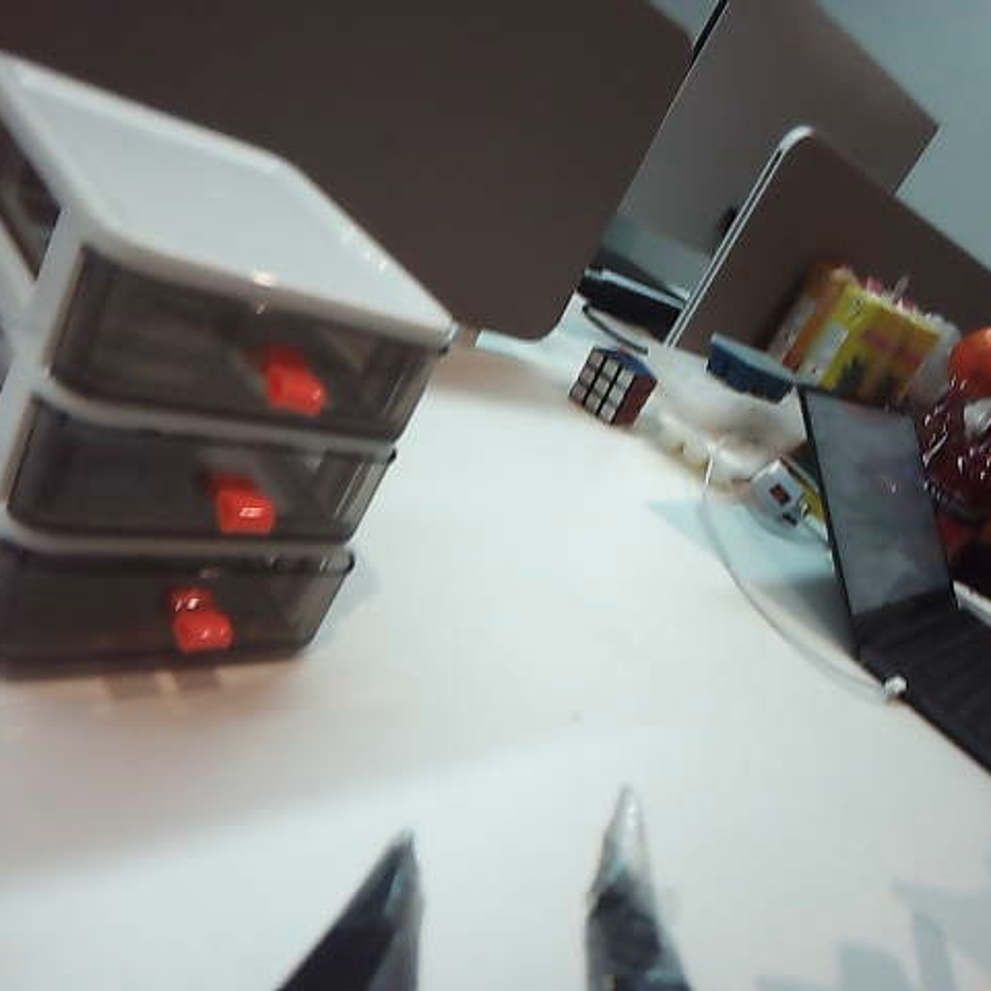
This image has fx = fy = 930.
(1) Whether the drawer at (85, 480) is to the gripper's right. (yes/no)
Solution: no
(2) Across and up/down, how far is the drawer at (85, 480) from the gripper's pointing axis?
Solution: 0.16 m to the left / 0.06 m down
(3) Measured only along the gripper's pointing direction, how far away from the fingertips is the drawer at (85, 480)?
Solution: approx. 0.20 m
